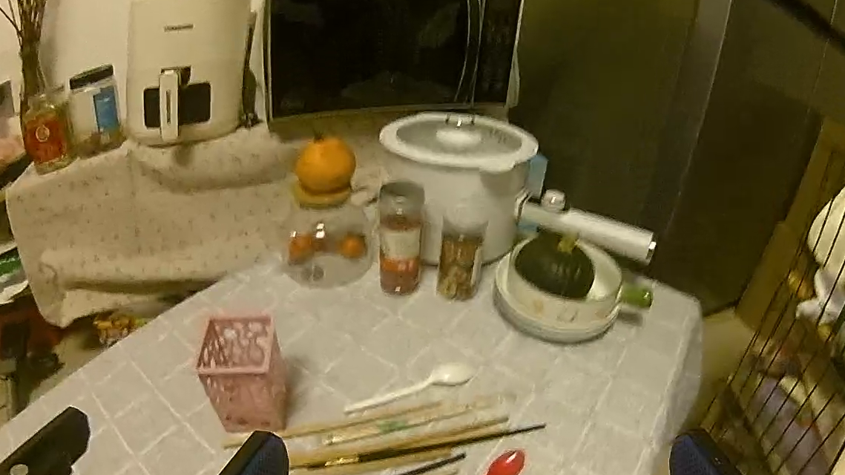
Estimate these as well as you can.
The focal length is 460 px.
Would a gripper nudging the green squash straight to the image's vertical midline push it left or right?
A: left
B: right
A: left
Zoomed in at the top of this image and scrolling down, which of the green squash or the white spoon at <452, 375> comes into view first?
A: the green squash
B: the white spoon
A: the green squash
